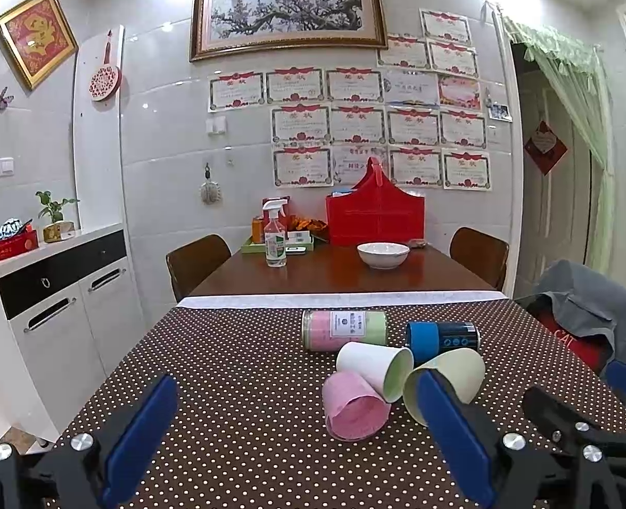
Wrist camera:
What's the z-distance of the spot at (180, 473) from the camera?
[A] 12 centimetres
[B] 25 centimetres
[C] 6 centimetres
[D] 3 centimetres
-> B
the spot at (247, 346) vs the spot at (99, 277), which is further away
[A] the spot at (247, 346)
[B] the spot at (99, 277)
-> B
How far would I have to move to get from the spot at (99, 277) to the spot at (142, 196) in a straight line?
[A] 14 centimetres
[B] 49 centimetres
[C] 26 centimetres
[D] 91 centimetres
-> B
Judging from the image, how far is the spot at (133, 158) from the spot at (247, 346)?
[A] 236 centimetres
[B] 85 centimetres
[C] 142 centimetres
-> C
